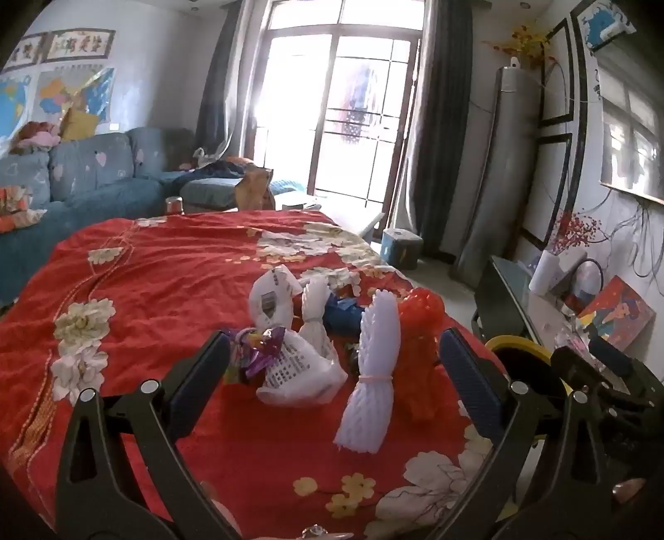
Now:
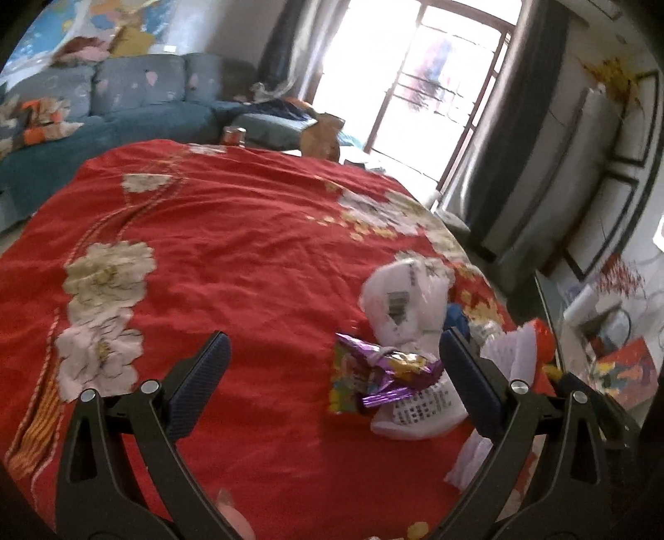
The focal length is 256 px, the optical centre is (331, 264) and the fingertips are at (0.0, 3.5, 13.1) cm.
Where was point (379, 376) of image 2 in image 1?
[249, 351]
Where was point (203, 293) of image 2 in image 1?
[147, 323]
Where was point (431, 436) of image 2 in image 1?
[303, 398]
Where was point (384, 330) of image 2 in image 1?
[258, 321]
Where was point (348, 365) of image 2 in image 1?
[237, 352]
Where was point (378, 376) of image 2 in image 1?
[249, 352]
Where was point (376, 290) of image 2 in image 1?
[253, 295]
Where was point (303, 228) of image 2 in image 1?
[220, 269]
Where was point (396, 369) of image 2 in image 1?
[253, 342]
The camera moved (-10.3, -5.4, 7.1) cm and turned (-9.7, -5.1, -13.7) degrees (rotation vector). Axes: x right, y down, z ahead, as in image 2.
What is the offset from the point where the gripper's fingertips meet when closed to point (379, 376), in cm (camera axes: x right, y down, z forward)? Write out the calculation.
Same point in image 1: (249, 351)
Lens distortion: too large to triangulate
Depth ≈ 16.6 cm
Right of the camera ≈ 3.3 cm
Down from the camera ≈ 7.8 cm
Offset = (right, down, depth) - fingertips = (3.3, 7.8, 16.6) - (0.0, 3.5, 13.1) = (3.3, 4.3, 3.5) cm
Would closing now pinch that exact spot? no
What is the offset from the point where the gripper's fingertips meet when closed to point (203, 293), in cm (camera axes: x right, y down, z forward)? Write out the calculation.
Same point in image 1: (147, 323)
Lens distortion: significant, but it mostly cancels in the depth
Corrected for the turn = (147, 323) rotated by (9.7, 5.1, 13.7) degrees = (178, 238)
Parallax in y = 238 - 293 = -55 px
Pixels from centre = 238 - 264 = -26 px
Depth = (focal length · move down - pixels from centre · move ahead) / parallax = (256 · (-5.4) - (-26) · 7.1) / (-55) = (-1382.4 - (-184.6)) / (-55) = -1197.8 / (-55) = 21.8 cm
Right of the camera ≈ -12.1 cm
Down from the camera ≈ 2.7 cm
Offset = (right, down, depth) - fingertips = (-12.1, 2.7, 21.8) - (0.0, 3.5, 13.1) = (-12.1, -0.8, 8.7) cm
Would closing now pinch that exact spot? no
